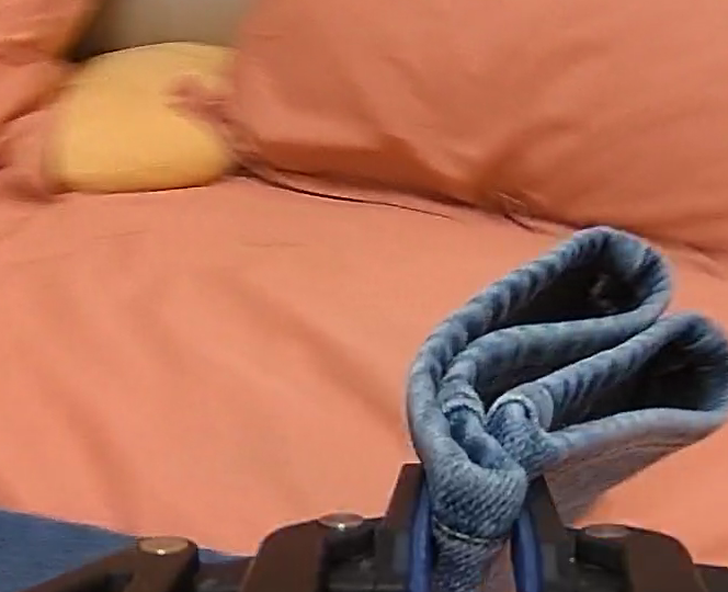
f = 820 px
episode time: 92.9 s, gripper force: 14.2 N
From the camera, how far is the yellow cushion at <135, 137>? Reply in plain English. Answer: That's 79.9 centimeters.
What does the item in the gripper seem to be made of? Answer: Blue denim
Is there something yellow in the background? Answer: Yes, there is.
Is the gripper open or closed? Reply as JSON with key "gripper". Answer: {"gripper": "closed"}
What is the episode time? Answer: 92.9 s
